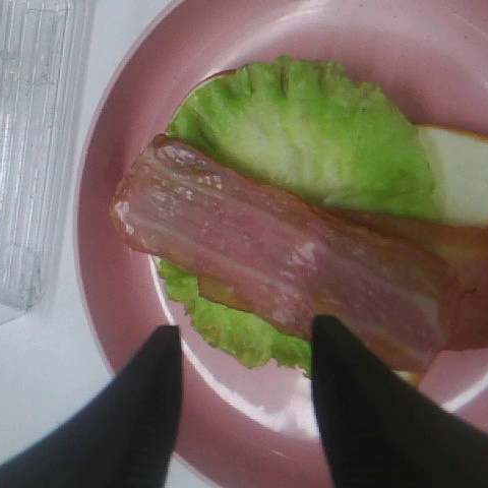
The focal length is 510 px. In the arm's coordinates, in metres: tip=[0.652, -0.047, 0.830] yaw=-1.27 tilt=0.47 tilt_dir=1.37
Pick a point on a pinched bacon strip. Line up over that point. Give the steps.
Pinched bacon strip: at (296, 261)
Going straight down, the gripper lands at: (305, 291)
Gap right in the image ≈ -0.003 m
Gap up in the image ≈ 0.009 m
Image right, in the arm's axes = (cos(yaw), sin(yaw)) = (cos(-1.27), sin(-1.27)) = (0.296, -0.955)
Image up, in the arm's axes = (-sin(yaw), cos(yaw)) = (0.955, 0.296)
Move = gap right × image right + gap up × image up = -0.003 × (0.296, -0.955) + 0.009 × (0.955, 0.296) = (0.008, 0.006) m
Goal = tip + move = (0.652, -0.047) + (0.008, 0.006) = (0.660, -0.041) m
Length of the move = √(0.008² + 0.006²) = 0.010 m
Lined up before the move (within 0.02 m)? 0.010 < 0.02, so yes
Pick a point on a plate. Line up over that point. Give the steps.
Plate: at (471, 65)
Going straight down, the gripper lands at: (305, 291)
Gap right in the image ≈ 0.048 m
Gap up in the image ≈ 0.077 m
Image right, in the arm's axes = (cos(yaw), sin(yaw)) = (cos(-1.27), sin(-1.27)) = (0.296, -0.955)
Image up, in the arm's axes = (-sin(yaw), cos(yaw)) = (0.955, 0.296)
Move = gap right × image right + gap up × image up = 0.048 × (0.296, -0.955) + 0.077 × (0.955, 0.296) = (0.088, -0.023) m
Goal = tip + move = (0.652, -0.047) + (0.088, -0.023) = (0.740, -0.070) m
Length of the move = √(0.088² + (-0.023)²) = 0.091 m
Lined up before the move (within 0.02 m)? 0.091 ≥ 0.02, so no
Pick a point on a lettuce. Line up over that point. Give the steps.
Lettuce: at (290, 122)
Going straight down, the gripper lands at: (305, 291)
Gap right in the image ≈ -0.010 m
Gap up in the image ≈ 0.059 m
Image right, in the arm's axes = (cos(yaw), sin(yaw)) = (cos(-1.27), sin(-1.27)) = (0.296, -0.955)
Image up, in the arm's axes = (-sin(yaw), cos(yaw)) = (0.955, 0.296)
Move = gap right × image right + gap up × image up = -0.010 × (0.296, -0.955) + 0.059 × (0.955, 0.296) = (0.053, 0.027) m
Goal = tip + move = (0.652, -0.047) + (0.053, 0.027) = (0.705, -0.020) m
Length of the move = √(0.053² + 0.027²) = 0.059 m
Lined up before the move (within 0.02 m)? 0.059 ≥ 0.02, so no
